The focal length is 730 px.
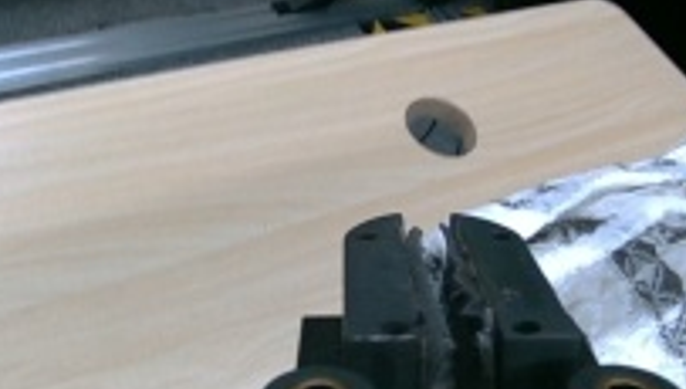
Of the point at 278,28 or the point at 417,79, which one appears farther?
the point at 278,28

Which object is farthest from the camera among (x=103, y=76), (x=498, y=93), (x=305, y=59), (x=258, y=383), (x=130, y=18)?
(x=130, y=18)

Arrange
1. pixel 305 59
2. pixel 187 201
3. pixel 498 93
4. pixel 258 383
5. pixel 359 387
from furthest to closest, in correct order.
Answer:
pixel 498 93, pixel 305 59, pixel 187 201, pixel 258 383, pixel 359 387

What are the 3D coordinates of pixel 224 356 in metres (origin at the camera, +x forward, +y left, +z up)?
(0.332, 0.053, -0.074)

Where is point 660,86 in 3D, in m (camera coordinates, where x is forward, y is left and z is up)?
(0.564, -0.247, 0.084)

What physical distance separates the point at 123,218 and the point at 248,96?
113 mm

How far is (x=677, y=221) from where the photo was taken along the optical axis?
0.155 meters

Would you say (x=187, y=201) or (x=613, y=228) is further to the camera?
(x=187, y=201)

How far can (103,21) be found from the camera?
52.84 inches

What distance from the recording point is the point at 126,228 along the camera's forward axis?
1.174 feet

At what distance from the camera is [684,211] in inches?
6.07

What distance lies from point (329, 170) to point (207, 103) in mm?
79

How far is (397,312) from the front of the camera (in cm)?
8.0

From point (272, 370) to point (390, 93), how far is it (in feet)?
0.683

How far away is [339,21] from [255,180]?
3.795 ft

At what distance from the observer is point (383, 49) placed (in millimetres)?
495

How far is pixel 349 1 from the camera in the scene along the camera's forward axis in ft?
5.014

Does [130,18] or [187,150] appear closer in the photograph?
[187,150]

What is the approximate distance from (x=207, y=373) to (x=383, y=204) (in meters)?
0.142

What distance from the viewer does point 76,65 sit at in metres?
1.242

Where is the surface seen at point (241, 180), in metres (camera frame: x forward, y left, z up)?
(0.395, 0.054, 0.007)

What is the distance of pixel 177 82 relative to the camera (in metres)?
0.424

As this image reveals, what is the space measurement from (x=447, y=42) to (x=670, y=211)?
0.383 meters
